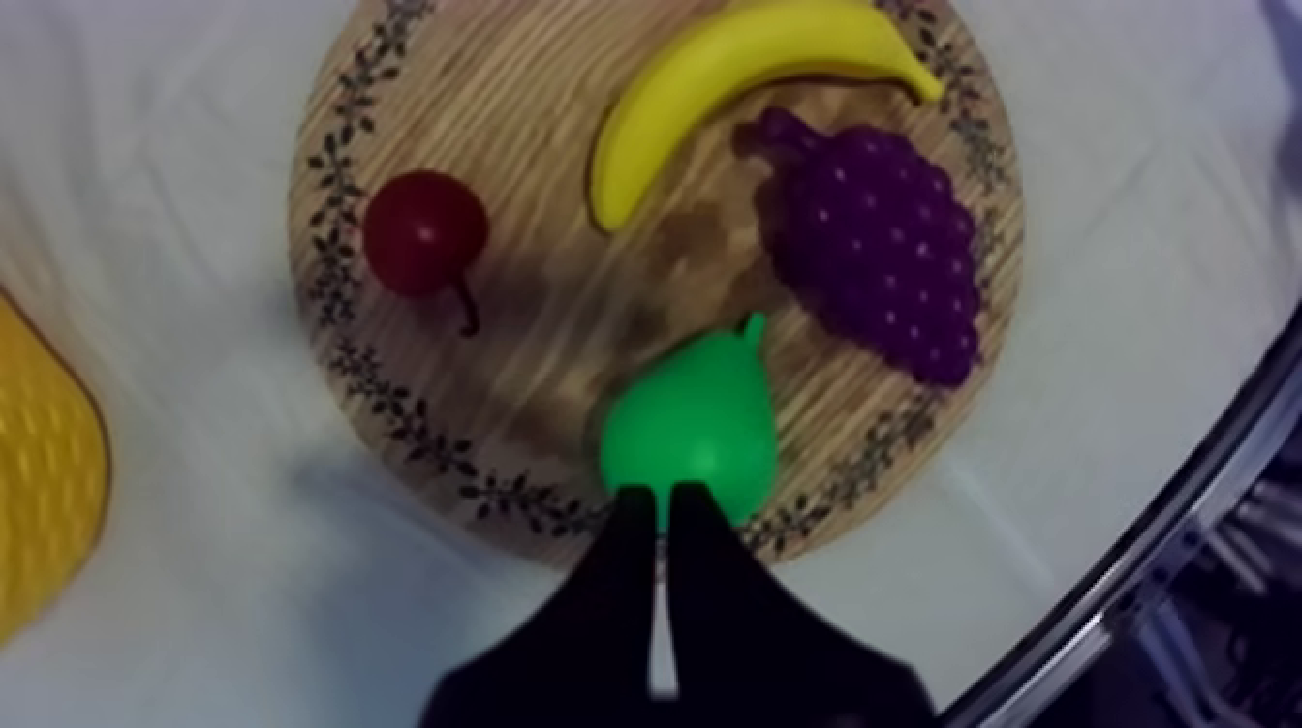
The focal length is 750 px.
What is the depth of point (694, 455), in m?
0.282
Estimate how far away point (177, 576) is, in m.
0.342
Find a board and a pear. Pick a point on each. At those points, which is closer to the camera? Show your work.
Board: at (543, 291), depth: about 32.9 cm
Pear: at (692, 430), depth: about 28.3 cm
Compare the depths: 28.3 < 32.9
Closer to the camera: pear
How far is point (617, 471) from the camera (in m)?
0.294
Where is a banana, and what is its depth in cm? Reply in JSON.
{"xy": [746, 78], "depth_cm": 29.0}
